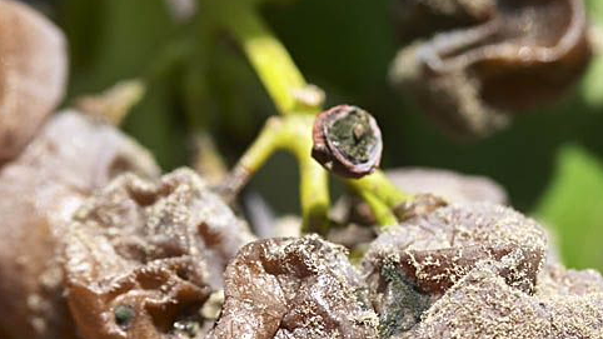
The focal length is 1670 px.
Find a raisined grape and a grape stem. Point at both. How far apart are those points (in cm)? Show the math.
Raisined grape: at (41, 228), depth ≈ 9.2 cm
Grape stem: at (294, 125), depth ≈ 9.3 cm
Gap across the image ≈ 1.5 cm
Depth gap = 9.3 - 9.2 = 0.1 cm
Distance = √(gap across the image² + depth gap²) = √(1.5² + 0.1²) = 1.5 cm
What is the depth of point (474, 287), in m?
0.082
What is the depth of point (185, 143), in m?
0.108
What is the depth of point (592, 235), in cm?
11.8
